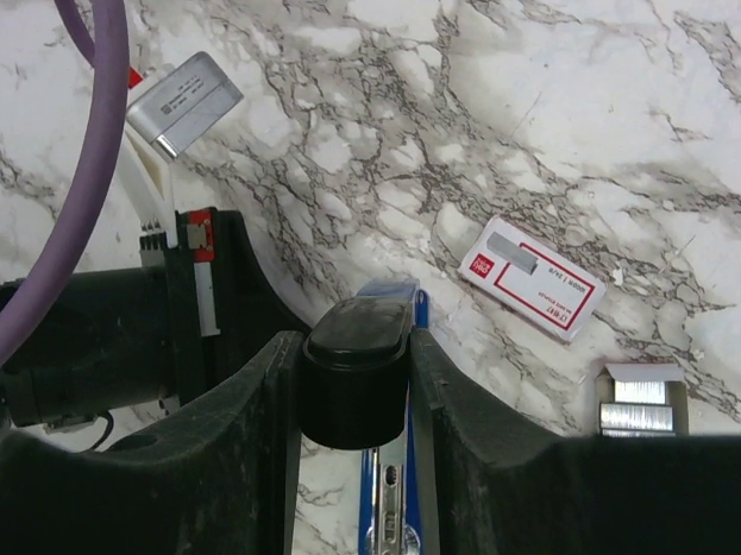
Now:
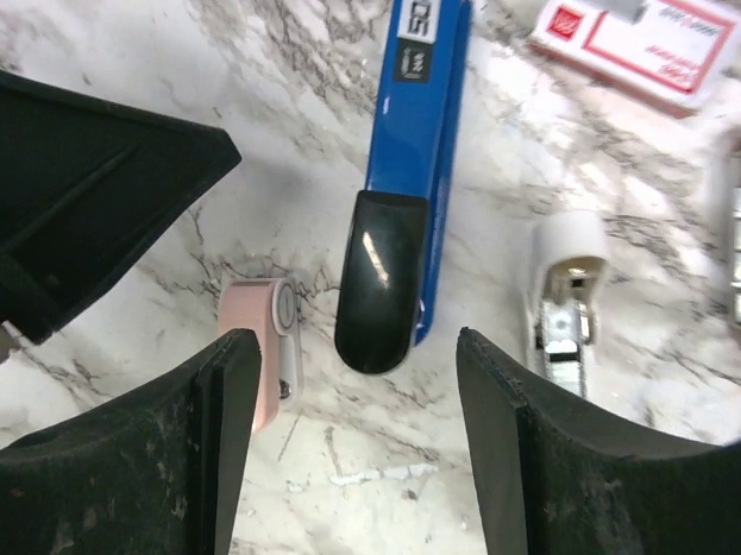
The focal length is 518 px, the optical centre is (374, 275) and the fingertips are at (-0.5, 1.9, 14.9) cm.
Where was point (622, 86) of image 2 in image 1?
[521, 315]
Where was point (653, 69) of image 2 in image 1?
[542, 308]
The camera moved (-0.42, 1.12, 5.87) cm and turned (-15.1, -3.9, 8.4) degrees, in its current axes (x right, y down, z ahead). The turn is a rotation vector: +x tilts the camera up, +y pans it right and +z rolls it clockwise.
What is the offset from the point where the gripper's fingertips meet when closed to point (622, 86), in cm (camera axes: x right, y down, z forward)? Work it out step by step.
Same point in image 1: (521, 315)
Lens distortion: small
Corrected for the turn = (521, 315) rotated by (15.1, 3.9, -8.4) degrees = (558, 151)
Disparity in y = 151 - 86 = 65 px
Pixels from centre = 151 - 275 = -124 px
Depth = (focal length * move down - pixels from centre * move ahead) / disparity = (518 * 1.12 - (-124) * 5.87) / 65 = (580.16 - (-727.88)) / 65 = 1308.04 / 65 = 20.1 cm
Right of the camera ~ 9.8 cm
Down from the camera ~ -7.5 cm
Offset = (right, down, depth) - fingertips = (9.8, -7.5, 20.1) - (-0.5, 1.9, 14.9) = (10.3, -9.4, 5.2) cm
Is that point where the fingertips would close? no
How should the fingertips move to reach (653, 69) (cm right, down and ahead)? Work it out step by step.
Same point in image 1: (542, 308)
Lens distortion: small
Corrected for the turn = (542, 308) rotated by (15.1, 3.9, -8.4) degrees = (580, 140)
Disparity in x = 580 - 653 = -73 px
Pixels from centre = 580 - 374 = 206 px
Depth = (focal length * move right - pixels from centre * move ahead) / disparity = (518 * (-0.42) - 206 * 5.87) / (-73) = (-217.56 - 1209.22) / (-73) = -1426.78 / (-73) = 19.5 cm
Right of the camera ~ 10.6 cm
Down from the camera ~ -7.9 cm
Offset = (right, down, depth) - fingertips = (10.6, -7.9, 19.5) - (-0.5, 1.9, 14.9) = (11.1, -9.8, 4.6) cm
Is that point where the fingertips would close? no
